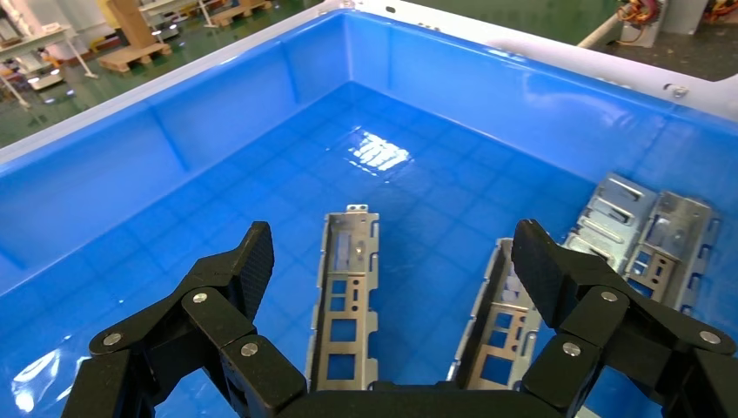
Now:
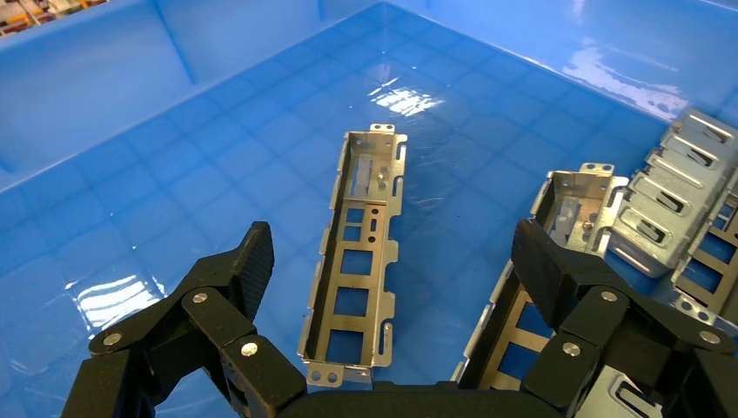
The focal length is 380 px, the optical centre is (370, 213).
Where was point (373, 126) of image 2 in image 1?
[349, 207]
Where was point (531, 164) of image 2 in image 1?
[485, 228]
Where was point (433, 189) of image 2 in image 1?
[405, 257]
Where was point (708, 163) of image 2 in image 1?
[626, 220]
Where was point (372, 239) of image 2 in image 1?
[355, 307]
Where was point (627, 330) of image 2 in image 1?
on the gripper
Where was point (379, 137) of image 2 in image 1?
[355, 216]
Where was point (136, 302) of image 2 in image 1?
hidden
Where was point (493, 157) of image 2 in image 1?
[454, 223]
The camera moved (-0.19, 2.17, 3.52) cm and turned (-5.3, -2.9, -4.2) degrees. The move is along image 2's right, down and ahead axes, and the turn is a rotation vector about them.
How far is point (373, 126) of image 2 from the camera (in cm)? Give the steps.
In image 1: (349, 207)
Lens distortion: small
Without the rotation = (349, 207) rotated by (5.3, 2.9, 4.2) degrees = (370, 171)
Parallax in y = 171 - 126 = 45 px
Pixels from centre = 171 - 213 = -42 px
Depth = (focal length · move down - pixels from centre · move ahead) / parallax = (380 · 2.17 - (-42) · 3.52) / 45 = (824.6 - (-147.84)) / 45 = 972.44 / 45 = 21.6 cm
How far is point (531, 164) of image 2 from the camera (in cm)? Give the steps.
In image 1: (485, 228)
Lens distortion: small
Without the rotation = (485, 228) rotated by (5.3, 2.9, 4.2) degrees = (506, 202)
Parallax in y = 202 - 164 = 38 px
Pixels from centre = 202 - 213 = -11 px
Depth = (focal length · move down - pixels from centre · move ahead) / parallax = (380 · 2.17 - (-11) · 3.52) / 38 = (824.6 - (-38.72)) / 38 = 863.32 / 38 = 22.7 cm
